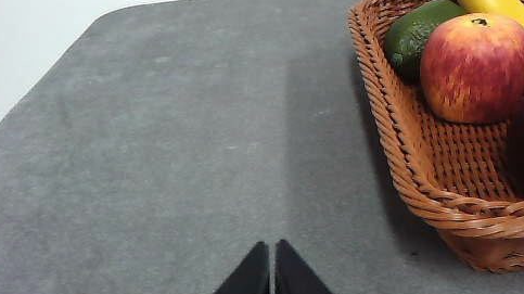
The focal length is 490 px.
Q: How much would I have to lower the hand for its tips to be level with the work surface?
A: The fingertips are 0.114 meters off the work surface.
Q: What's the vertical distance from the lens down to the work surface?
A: The lens's height over the work surface is 0.206 meters.
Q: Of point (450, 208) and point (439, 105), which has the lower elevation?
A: The one that's lower is point (439, 105).
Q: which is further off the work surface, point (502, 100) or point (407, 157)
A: Of point (502, 100) and point (407, 157), point (407, 157) is higher.
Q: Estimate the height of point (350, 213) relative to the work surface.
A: Point (350, 213) is 0.000 meters above the work surface.
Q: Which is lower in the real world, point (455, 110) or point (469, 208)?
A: Of point (455, 110) and point (469, 208), point (455, 110) is lower.
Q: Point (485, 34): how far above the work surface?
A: Point (485, 34) is 0.075 meters above the work surface.
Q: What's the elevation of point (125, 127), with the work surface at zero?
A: Relative to the work surface, the height of point (125, 127) is 0.000 meters.
